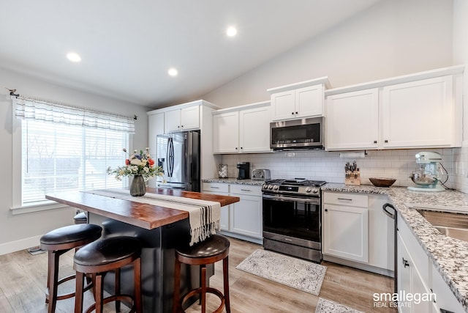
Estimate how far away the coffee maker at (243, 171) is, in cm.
371.9
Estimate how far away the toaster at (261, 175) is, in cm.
349.2
